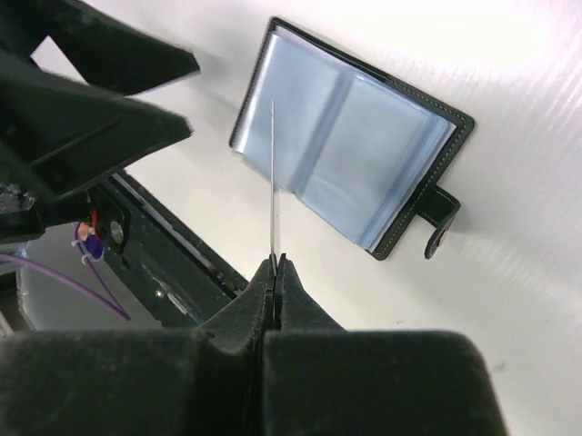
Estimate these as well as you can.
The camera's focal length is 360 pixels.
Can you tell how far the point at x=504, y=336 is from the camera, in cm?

approx. 20.3cm

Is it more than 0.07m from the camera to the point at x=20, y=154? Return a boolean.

true

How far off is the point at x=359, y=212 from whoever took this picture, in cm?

approx. 23.2cm

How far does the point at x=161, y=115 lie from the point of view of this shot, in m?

approx. 0.181m

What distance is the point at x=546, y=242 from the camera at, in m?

approx. 0.181m

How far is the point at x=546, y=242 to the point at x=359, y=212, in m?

approx. 0.102m

